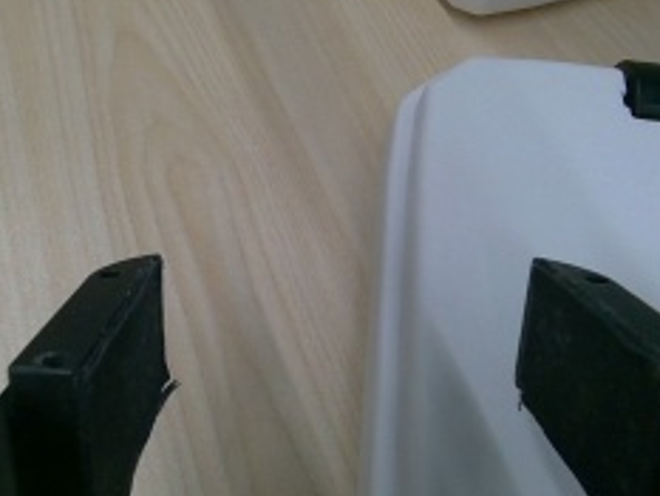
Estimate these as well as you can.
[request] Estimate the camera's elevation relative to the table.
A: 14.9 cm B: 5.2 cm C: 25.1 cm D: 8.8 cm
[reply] A
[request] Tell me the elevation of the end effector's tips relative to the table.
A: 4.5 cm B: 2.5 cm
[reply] A
